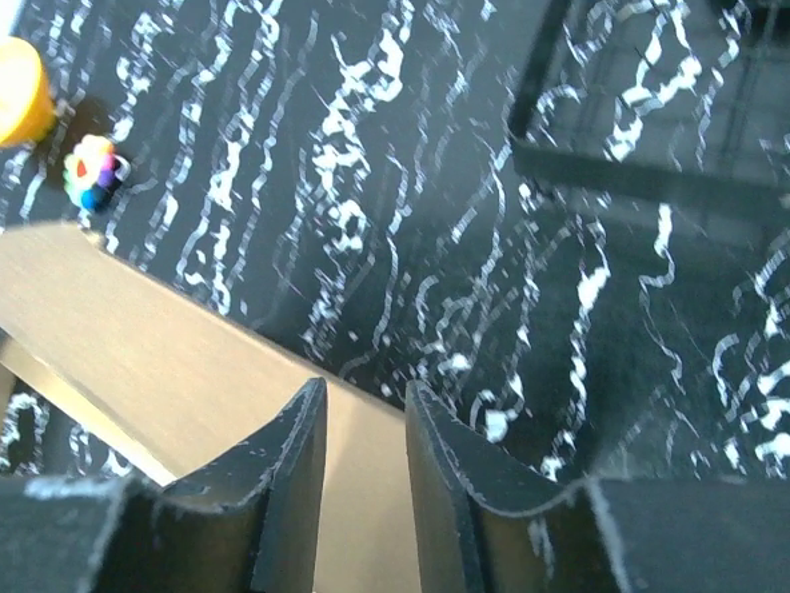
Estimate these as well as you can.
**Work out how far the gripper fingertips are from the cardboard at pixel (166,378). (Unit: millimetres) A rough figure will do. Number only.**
81

